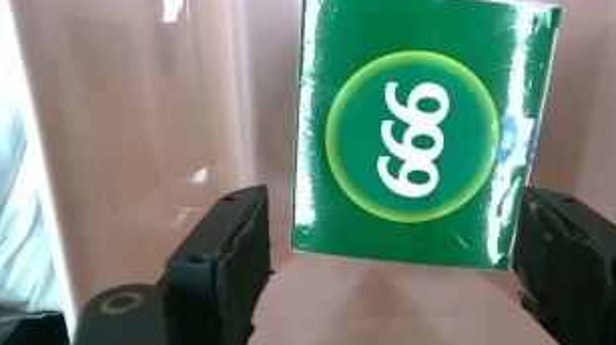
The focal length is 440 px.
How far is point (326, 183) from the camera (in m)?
0.13
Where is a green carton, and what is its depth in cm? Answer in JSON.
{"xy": [424, 65], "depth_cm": 13.3}
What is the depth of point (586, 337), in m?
0.08
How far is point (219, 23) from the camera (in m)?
0.20
